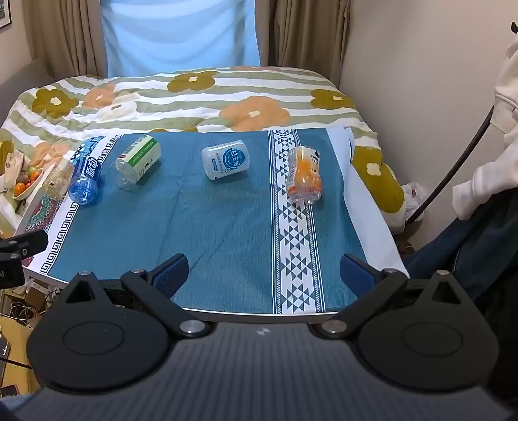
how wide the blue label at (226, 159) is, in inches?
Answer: 1.5 inches.
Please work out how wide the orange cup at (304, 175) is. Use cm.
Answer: 5.2 centimeters.
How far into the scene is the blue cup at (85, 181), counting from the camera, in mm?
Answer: 378 millimeters.
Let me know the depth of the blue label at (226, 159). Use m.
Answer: 0.412 meters.
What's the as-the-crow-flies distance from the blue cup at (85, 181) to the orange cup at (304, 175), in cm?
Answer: 41.4 centimeters.
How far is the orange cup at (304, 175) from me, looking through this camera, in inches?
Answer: 15.0 inches.
